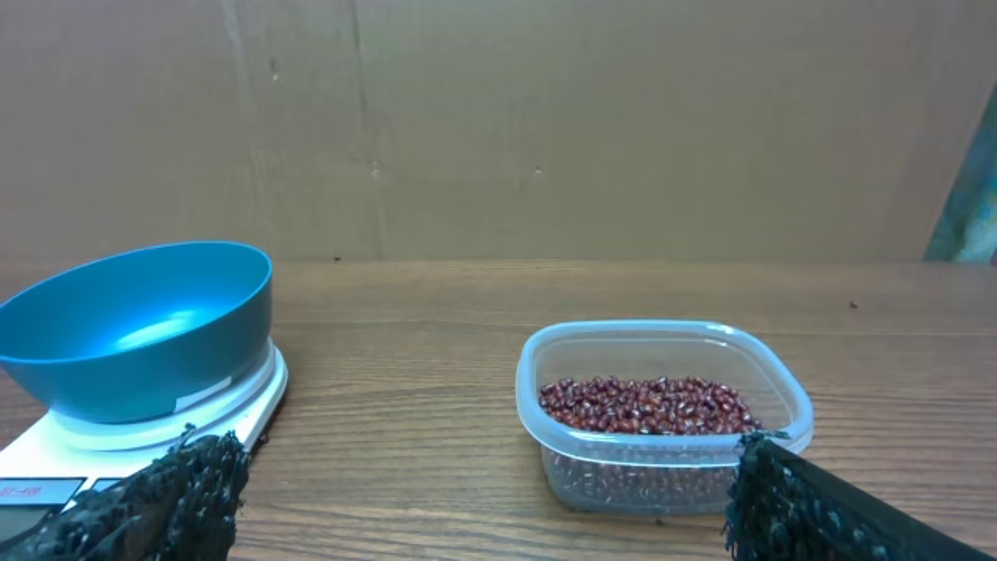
Is the blue bowl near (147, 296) on the left or right of the gripper as seen in the photo?
a) right
b) left

b

Tell me the distance between the camera and the blue bowl.
a) 820 mm
b) 406 mm
c) 3345 mm
d) 1656 mm

b

Could you work out how far sideways the hand must move to line up with the scale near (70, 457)?
a) left by 266 mm
b) right by 266 mm

a

Estimate the distance from the camera to the scale.
a) 100 mm
b) 314 mm
c) 56 mm
d) 177 mm

b

